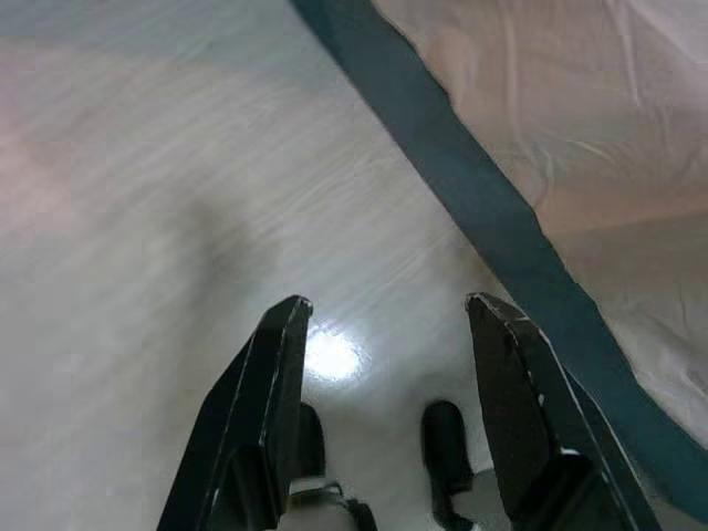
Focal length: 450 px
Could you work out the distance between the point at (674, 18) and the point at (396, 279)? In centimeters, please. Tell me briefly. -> Best guess: 44.6 cm.
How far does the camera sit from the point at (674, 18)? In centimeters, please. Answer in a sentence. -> That's 31.1 cm.
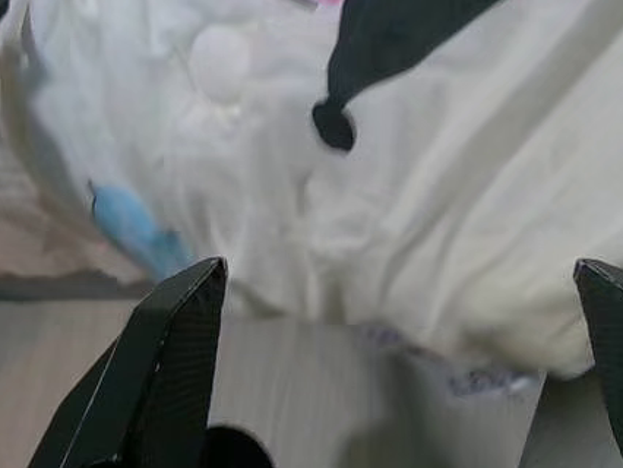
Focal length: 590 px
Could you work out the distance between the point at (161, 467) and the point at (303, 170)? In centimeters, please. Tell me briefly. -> Best guess: 14.3 cm.
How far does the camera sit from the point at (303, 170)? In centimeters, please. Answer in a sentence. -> That's 21.0 cm.
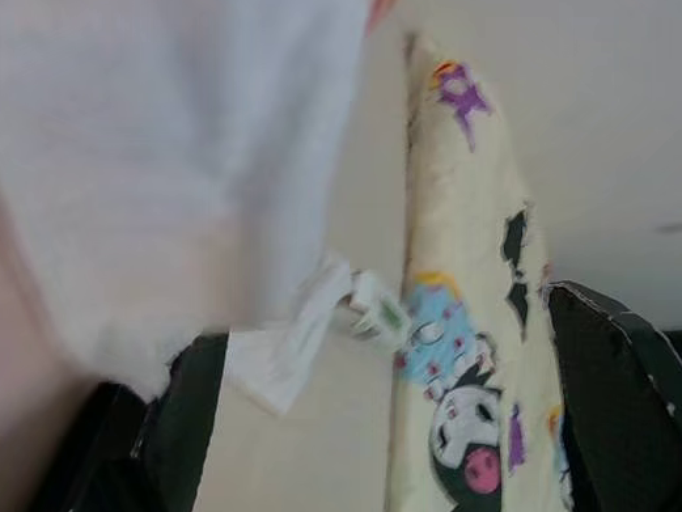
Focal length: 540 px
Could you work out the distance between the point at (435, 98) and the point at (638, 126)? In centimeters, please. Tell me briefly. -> Best guess: 45.0 cm.
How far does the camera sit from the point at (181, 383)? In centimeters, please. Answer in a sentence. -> That's 7.3 cm.
